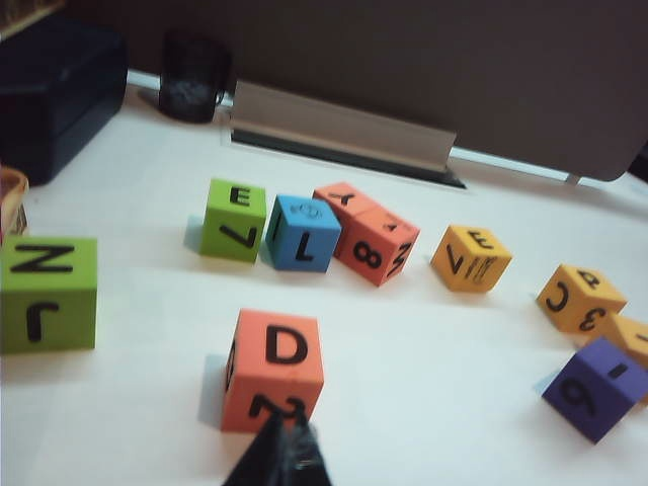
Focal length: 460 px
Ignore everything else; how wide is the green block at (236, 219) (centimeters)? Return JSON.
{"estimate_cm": 4.9}

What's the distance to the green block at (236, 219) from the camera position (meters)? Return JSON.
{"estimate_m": 0.384}

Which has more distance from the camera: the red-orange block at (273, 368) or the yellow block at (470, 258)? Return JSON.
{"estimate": "yellow block"}

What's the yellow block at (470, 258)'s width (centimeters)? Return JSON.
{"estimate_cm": 6.9}

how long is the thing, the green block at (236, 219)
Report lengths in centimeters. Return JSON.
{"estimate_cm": 6.9}

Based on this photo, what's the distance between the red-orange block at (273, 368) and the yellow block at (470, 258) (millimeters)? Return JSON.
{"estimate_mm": 262}

